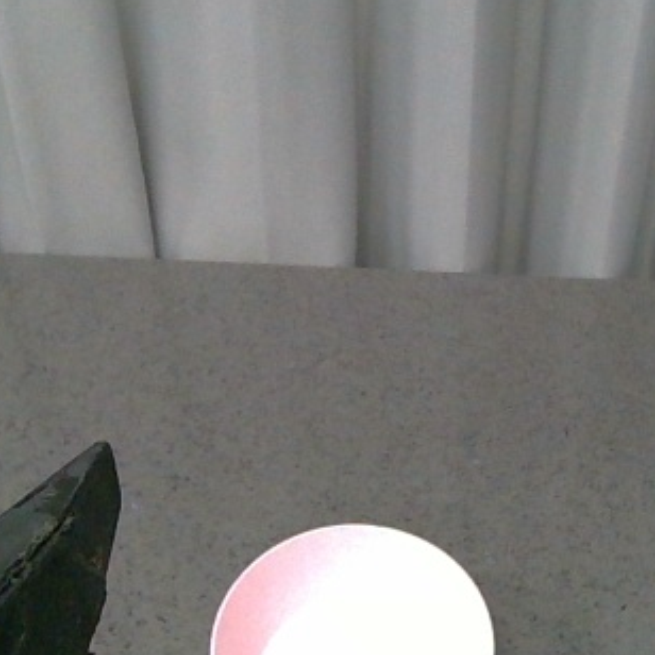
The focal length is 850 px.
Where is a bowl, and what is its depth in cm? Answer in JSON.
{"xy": [351, 649], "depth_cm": 40.7}
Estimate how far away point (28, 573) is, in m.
0.08
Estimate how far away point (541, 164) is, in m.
0.72
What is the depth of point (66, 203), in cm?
70.8
